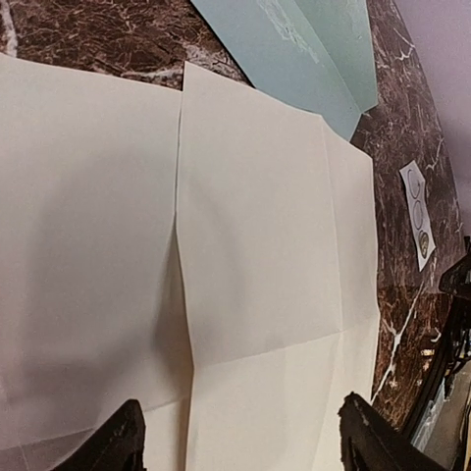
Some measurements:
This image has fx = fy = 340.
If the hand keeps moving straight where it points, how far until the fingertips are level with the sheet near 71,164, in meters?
0.042 meters
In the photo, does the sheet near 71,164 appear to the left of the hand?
yes
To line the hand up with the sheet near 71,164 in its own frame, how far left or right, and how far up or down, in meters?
left 0.059 meters; up 0.067 meters
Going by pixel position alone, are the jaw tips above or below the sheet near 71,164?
below
